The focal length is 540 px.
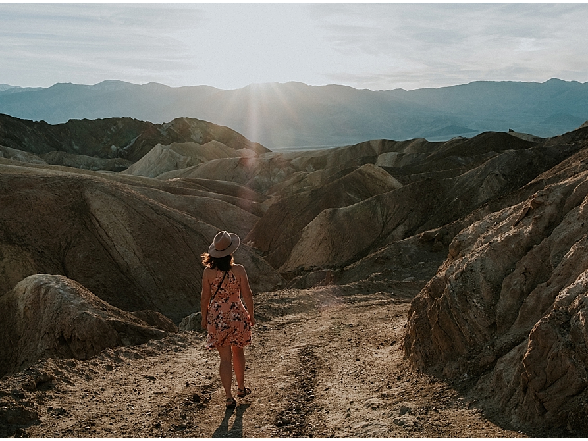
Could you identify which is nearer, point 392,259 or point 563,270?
point 563,270

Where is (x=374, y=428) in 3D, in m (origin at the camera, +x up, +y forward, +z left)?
(-2.08, 5.38, -0.81)

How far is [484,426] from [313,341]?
200 inches

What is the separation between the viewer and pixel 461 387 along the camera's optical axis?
606 centimetres

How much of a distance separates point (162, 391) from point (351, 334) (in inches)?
173

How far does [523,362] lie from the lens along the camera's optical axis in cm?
524

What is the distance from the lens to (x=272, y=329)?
11467 mm

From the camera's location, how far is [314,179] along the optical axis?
55.8 meters

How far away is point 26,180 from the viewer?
24687 mm

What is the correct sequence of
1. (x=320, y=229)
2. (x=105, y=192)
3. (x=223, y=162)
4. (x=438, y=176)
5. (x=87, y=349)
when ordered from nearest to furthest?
1. (x=87, y=349)
2. (x=105, y=192)
3. (x=320, y=229)
4. (x=438, y=176)
5. (x=223, y=162)

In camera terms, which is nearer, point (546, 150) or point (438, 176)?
point (546, 150)

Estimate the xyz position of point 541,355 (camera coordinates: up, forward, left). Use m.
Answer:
(-1.30, 5.14, -2.39)

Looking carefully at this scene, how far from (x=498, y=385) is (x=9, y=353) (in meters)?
11.7

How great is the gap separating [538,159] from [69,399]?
28111 millimetres

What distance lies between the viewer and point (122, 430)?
5.70 meters

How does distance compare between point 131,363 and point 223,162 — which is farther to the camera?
point 223,162

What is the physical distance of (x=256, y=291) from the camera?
23.7 metres

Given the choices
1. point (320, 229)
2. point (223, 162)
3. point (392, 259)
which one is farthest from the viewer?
point (223, 162)

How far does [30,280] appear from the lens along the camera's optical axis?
46.4 ft

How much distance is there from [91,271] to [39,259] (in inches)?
77.0

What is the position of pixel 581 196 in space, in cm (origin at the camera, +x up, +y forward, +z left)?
(34, 755, -408)

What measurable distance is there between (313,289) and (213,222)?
2132 centimetres

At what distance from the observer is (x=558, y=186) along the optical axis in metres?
8.26
